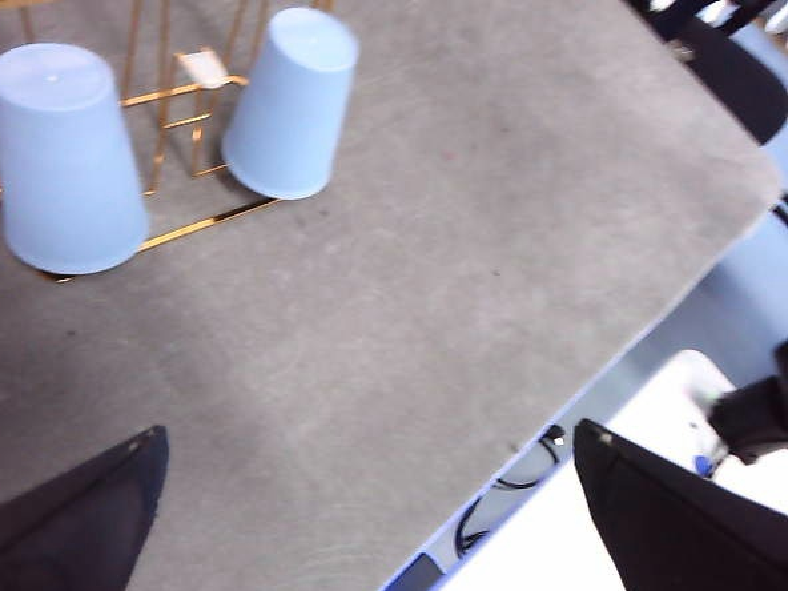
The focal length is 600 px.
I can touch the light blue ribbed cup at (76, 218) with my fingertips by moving 16.6 cm left, 0.6 cm up and 22.4 cm forward.
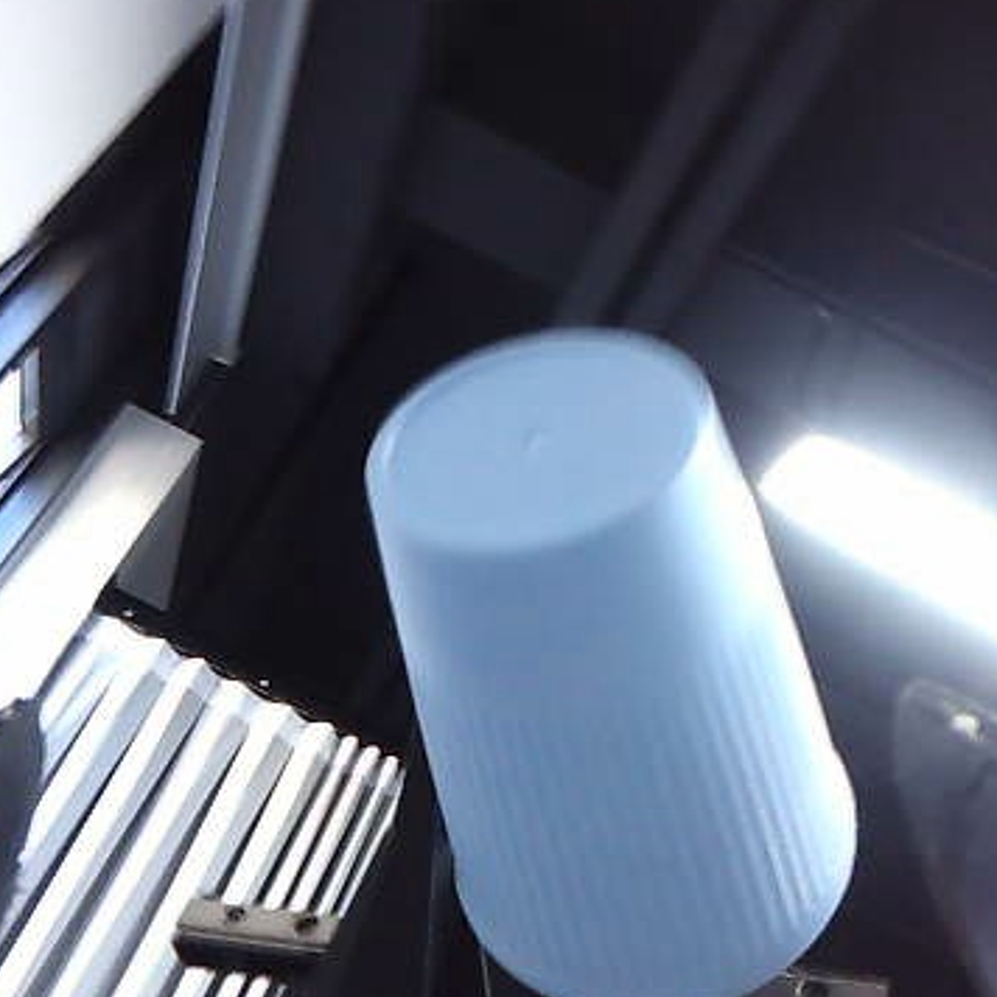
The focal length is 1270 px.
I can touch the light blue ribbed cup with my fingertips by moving 2.1 cm right, 1.9 cm down and 1.4 cm forward.
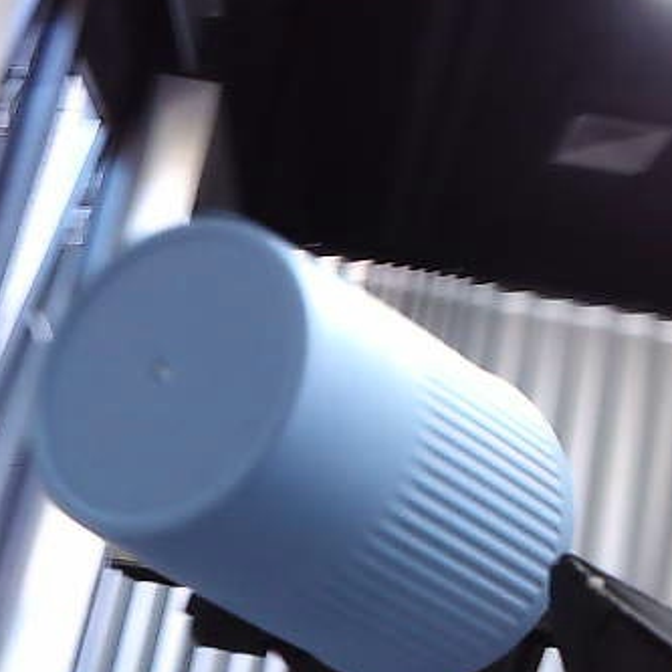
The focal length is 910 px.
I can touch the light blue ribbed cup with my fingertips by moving 0.4 cm left, 0.0 cm up and 6.5 cm forward.
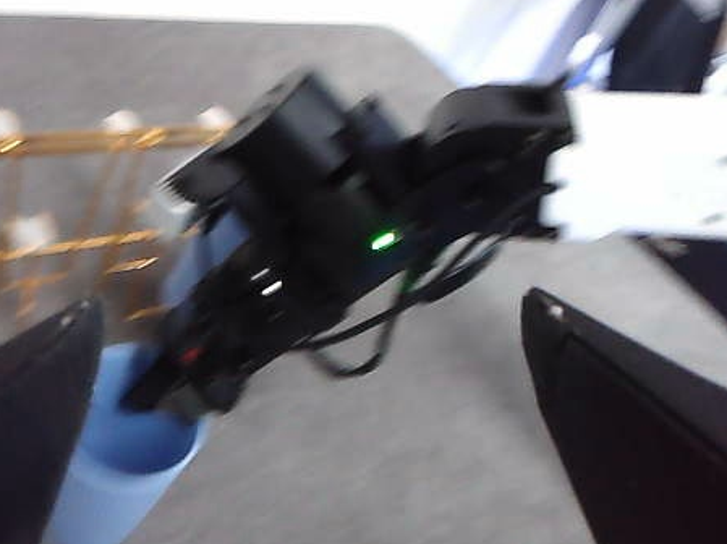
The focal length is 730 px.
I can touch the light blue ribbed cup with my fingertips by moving 11.6 cm left, 26.4 cm down and 26.1 cm forward.
